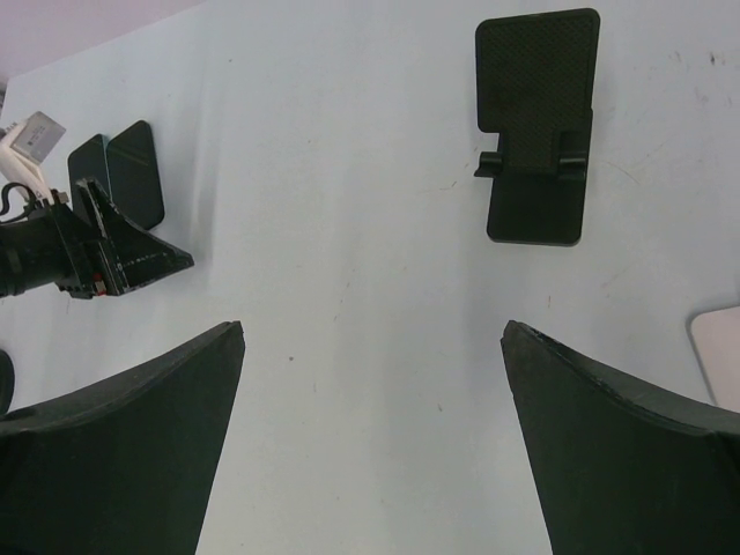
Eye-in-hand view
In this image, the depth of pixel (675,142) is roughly 13 in.
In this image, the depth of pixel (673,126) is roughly 13 in.
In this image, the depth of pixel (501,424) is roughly 13 in.
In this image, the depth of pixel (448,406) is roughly 14 in.
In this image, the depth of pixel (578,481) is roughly 4 in.
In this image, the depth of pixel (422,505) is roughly 14 in.
